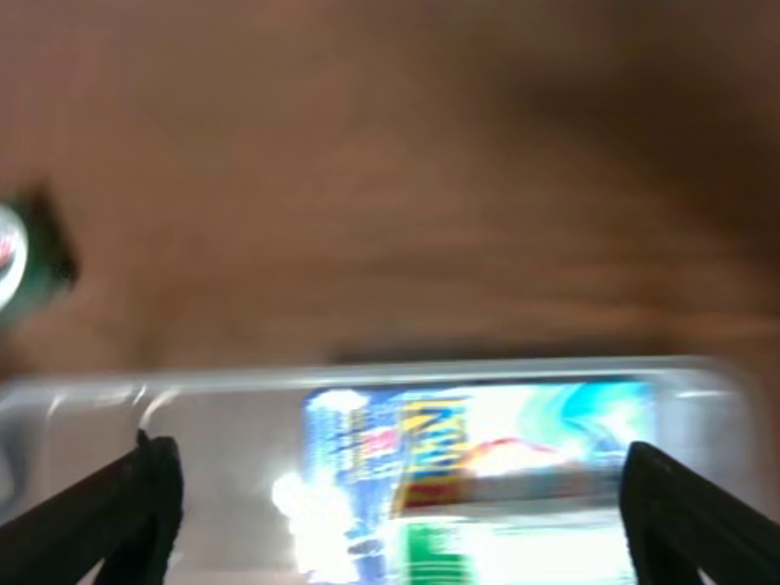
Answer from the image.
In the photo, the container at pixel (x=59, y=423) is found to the left of the gripper.
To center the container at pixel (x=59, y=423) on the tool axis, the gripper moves 8.5 inches to the left and 5.6 inches down.
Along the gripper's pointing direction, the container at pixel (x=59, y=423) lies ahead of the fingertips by 7.5 inches.
